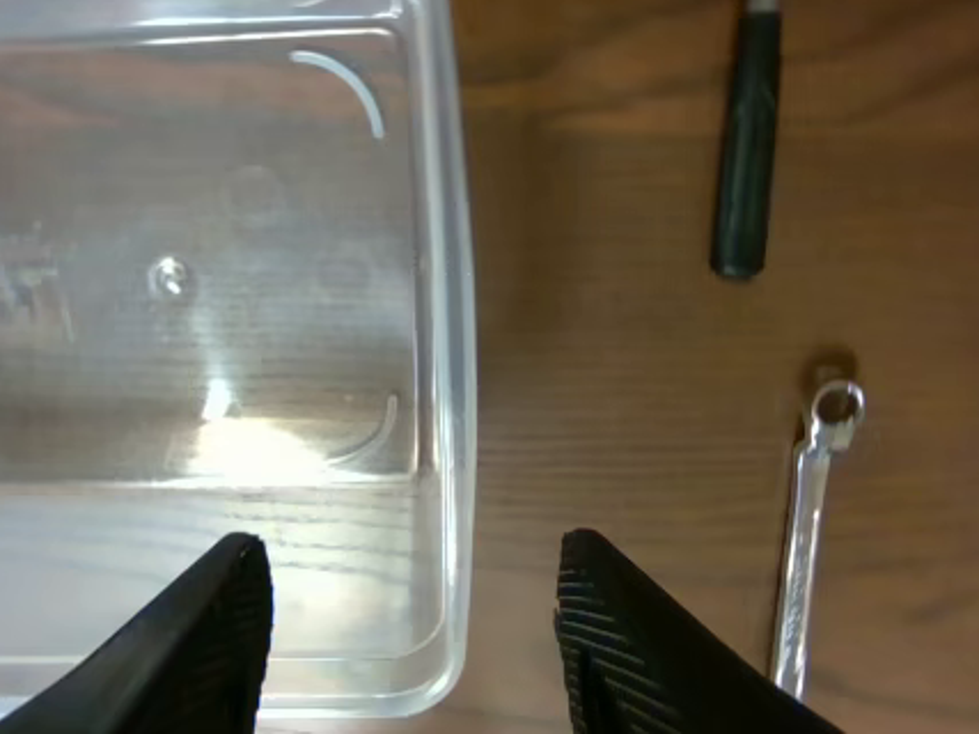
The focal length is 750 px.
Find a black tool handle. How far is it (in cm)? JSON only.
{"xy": [746, 164], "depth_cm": 23.1}
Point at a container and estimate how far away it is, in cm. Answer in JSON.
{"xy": [74, 310], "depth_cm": 26.7}
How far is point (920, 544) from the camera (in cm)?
27.1
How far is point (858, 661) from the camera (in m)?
0.28
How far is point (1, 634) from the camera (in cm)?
30.5
